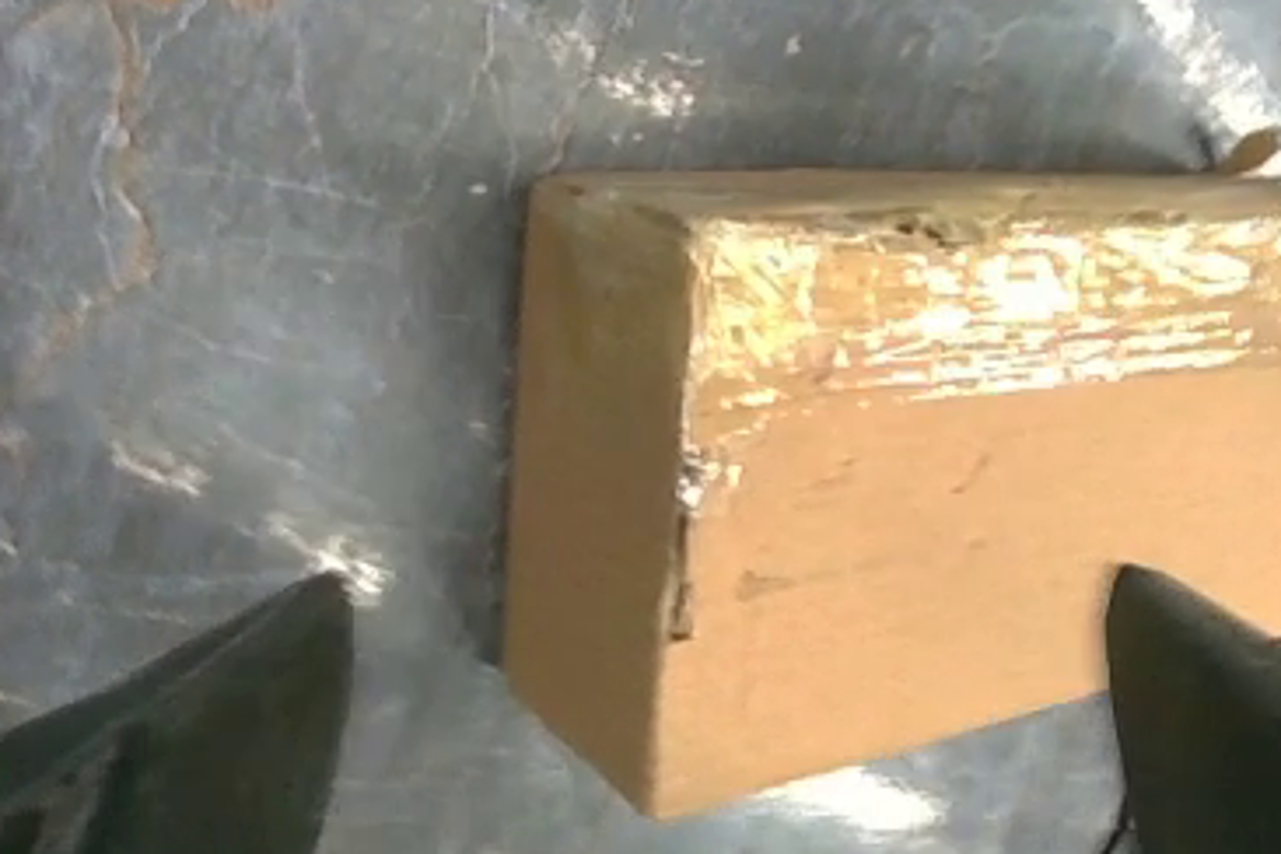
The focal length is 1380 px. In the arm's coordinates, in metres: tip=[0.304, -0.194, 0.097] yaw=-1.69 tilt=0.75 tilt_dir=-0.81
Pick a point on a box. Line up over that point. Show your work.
Box: at (852, 425)
Where the gripper would land: (441, 389)
Gap right in the image ≈ 0.048 m
Gap up in the image ≈ -0.001 m
Image right, in the arm's axes = (cos(yaw), sin(yaw)) = (cos(-1.69), sin(-1.69)) = (-0.119, -0.993)
Image up, in the arm's axes = (-sin(yaw), cos(yaw)) = (0.993, -0.119)
Move = gap right × image right + gap up × image up = 0.048 × (-0.119, -0.993) + (-0.001) × (0.993, -0.119) = (-0.007, -0.048) m
New position = tip + move = (0.304, -0.194) + (-0.007, -0.048) = (0.297, -0.242) m
Length of the move = √((-0.007)² + (-0.048)²) = 0.049 m
Lined up already (within 0.02 m)? 0.049 ≥ 0.02, so no
